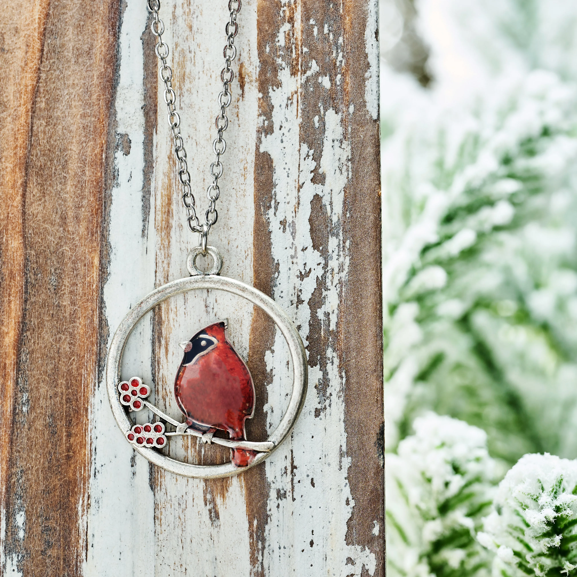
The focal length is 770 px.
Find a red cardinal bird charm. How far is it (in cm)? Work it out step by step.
Position in the image: (216, 387)
Endpoints: (199, 331), (238, 466)
Apparent size = √((238 - 199)² + (466 - 331)²) = 141 px
Real size ≈ 2.1 cm
Depth = focal length × real size / apparent size = 770 × 2.1 / 141 = 11.5 cm
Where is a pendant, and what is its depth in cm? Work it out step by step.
Position in the image: (205, 381)
Endpoints: (187, 475), (217, 250)
Apparent size = √((217 - 187)² + (475 - 250)²) = 227 px
Real size ≈ 3.4 cm
Depth = focal length × real size / apparent size = 770 × 3.4 / 227 = 11.5 cm
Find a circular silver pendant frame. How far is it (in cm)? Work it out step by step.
Position in the image: (257, 302)
Endpoints: (108, 357), (307, 379)
Apparent size = √((307 - 108)² + (379 - 357)²) = 200 px
Real size ≈ 3.0 cm
Depth = focal length × real size / apparent size = 770 × 3.0 / 200 = 11.6 cm
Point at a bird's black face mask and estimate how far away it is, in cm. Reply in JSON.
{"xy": [198, 347], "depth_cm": 11.6}
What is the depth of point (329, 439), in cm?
11.6
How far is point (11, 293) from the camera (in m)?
0.12
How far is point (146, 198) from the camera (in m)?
0.12
